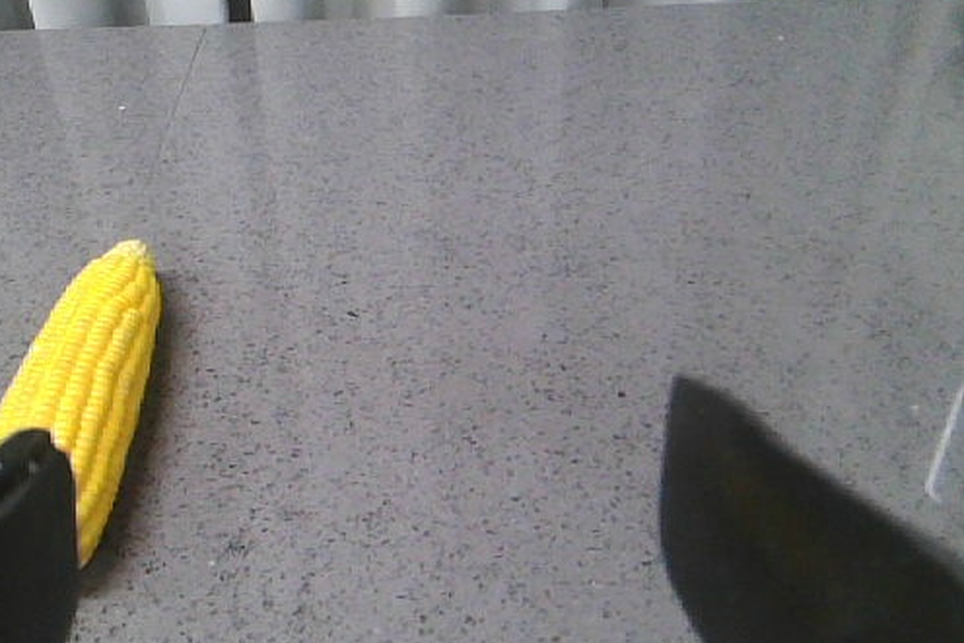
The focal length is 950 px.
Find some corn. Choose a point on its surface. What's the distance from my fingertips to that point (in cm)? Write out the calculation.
Where the fingertips would meet: at (380, 490), depth ≈ 11.7 cm
Corn: at (78, 385), depth ≈ 35.3 cm
Forward = object depth − fingertip depth = 35.3 − 11.7 = 23.6 cm
Right of the fingertips ≈ -10.5 cm
Down from the fingertips ≈ 2.6 cm
Straight-line distance = √(forward² + right² + down²) = √(23.6² + (-10.5)² + 2.6²) = 26.0 cm
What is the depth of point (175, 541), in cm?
34.8
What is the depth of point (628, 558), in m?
0.33
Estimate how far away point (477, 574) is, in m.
0.33
